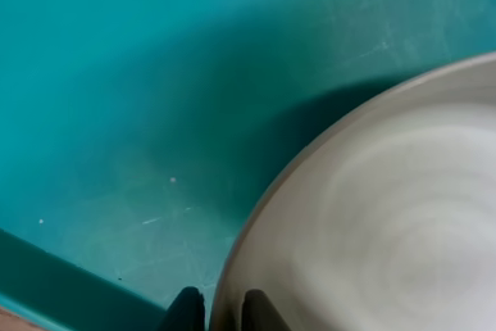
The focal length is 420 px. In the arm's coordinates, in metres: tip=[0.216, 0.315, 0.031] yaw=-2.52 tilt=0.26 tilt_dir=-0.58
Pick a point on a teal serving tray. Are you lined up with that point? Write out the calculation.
Teal serving tray: at (135, 84)
Going straight down, the gripper lands at: (231, 248)
Gap right in the picture: about -0.029 m
Gap up in the picture: about 0.050 m
Picture right, in the arm's axes = (cos(yaw), sin(yaw)) = (cos(-2.52), sin(-2.52)) = (-0.813, -0.582)
Picture up, in the arm's axes = (-sin(yaw), cos(yaw)) = (0.582, -0.813)
Move = gap right * picture right + gap up * picture up = -0.029 * (-0.813, -0.582) + 0.050 * (0.582, -0.813) = (0.053, -0.024) m
Goal = tip + move = (0.216, 0.315) + (0.053, -0.024) = (0.269, 0.291) m
Length of the move = sqrt(0.053^2 + (-0.024)^2) = 0.058 m
Lined up (within 0.02 m)? 0.058 >= 0.02, so no
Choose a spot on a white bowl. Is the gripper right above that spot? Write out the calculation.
White bowl: at (455, 225)
Going straight down, the gripper lands at: (231, 248)
Gap right in the picture: about 0.062 m
Gap up in the picture: about 0.014 m
Picture right, in the arm's axes = (cos(yaw), sin(yaw)) = (cos(-2.52), sin(-2.52)) = (-0.813, -0.582)
Picture up, in the arm's axes = (-sin(yaw), cos(yaw)) = (0.582, -0.813)
Move = gap right * picture right + gap up * picture up = 0.062 * (-0.813, -0.582) + 0.014 * (0.582, -0.813) = (-0.042, -0.047) m
Goal = tip + move = (0.216, 0.315) + (-0.042, -0.047) = (0.174, 0.268) m
Length of the move = sqrt((-0.042)^2 + (-0.047)^2) = 0.063 m
Lined up (within 0.02 m)? 0.063 >= 0.02, so no
